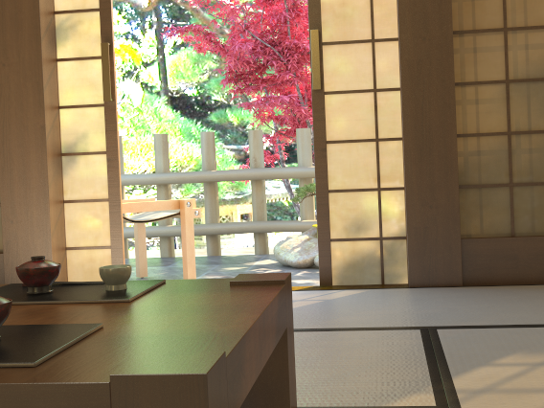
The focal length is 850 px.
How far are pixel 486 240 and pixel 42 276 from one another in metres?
2.68

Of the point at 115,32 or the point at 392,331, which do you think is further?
the point at 115,32

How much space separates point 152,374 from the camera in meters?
1.11

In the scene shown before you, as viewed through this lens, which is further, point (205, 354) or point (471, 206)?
point (471, 206)

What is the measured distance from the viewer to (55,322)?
1.59 m

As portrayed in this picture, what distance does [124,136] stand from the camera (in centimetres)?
1035

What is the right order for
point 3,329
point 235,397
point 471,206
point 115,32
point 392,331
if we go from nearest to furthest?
point 235,397, point 3,329, point 392,331, point 471,206, point 115,32

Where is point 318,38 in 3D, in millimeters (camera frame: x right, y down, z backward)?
(233, -829, -4242)

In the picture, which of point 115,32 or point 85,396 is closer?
point 85,396

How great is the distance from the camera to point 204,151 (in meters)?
7.02

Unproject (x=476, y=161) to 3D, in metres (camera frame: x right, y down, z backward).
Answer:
(0.99, -0.21, -4.12)

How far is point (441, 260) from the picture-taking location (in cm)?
407

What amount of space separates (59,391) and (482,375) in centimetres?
155

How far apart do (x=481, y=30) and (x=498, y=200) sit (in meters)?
0.83

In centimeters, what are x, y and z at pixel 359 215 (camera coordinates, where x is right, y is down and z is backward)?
(45, 6, -432)

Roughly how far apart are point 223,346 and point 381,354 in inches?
58.1

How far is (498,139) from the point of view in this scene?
4.10 metres

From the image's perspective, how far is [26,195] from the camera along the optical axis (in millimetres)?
4331

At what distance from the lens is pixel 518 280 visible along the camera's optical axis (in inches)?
160

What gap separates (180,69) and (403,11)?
6667 mm

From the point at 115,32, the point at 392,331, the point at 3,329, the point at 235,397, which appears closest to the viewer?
the point at 235,397

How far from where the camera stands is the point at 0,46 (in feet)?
14.1

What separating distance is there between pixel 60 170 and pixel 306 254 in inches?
80.1
